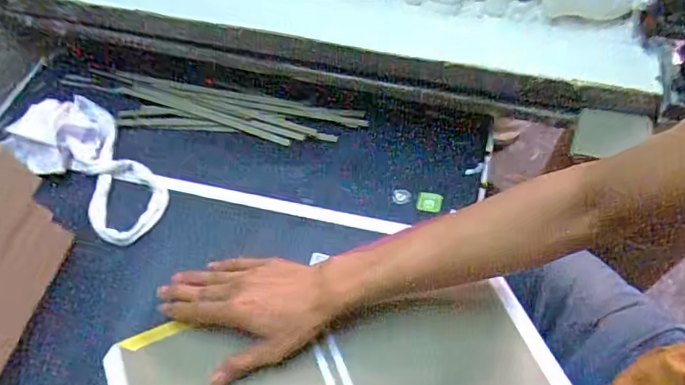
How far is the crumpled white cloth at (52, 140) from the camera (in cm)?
58.8
